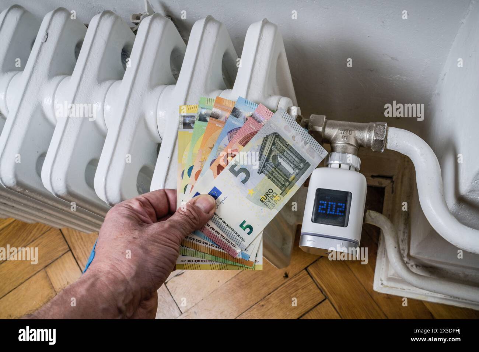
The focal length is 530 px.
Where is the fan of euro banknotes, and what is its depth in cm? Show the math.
Location: (238, 177)
Endpoints: (216, 269), (255, 104)
Apparent size = √((255 - 216)² + (269 - 104)²) = 170 px
True size ≈ 15.0 cm
Depth = focal length · true size / apparent size = 530 · 15.0 / 170 = 46.8 cm
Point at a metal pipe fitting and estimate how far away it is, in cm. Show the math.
Location: (348, 134)
Endpoints: (309, 128), (385, 138)
Apparent size = √((385 - 309)² + (138 - 128)²) = 77 px
True size ≈ 6.7 cm
Depth = focal length · true size / apparent size = 530 · 6.7 / 77 = 46.1 cm
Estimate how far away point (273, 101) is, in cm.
46.6
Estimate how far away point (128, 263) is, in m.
0.431
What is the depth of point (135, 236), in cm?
43.8
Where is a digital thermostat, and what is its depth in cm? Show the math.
Location: (334, 207)
Endpoints: (324, 254), (345, 153)
Apparent size = √((345 - 324)² + (254 - 153)²) = 103 px
True size ≈ 8.7 cm
Depth = focal length · true size / apparent size = 530 · 8.7 / 103 = 44.8 cm
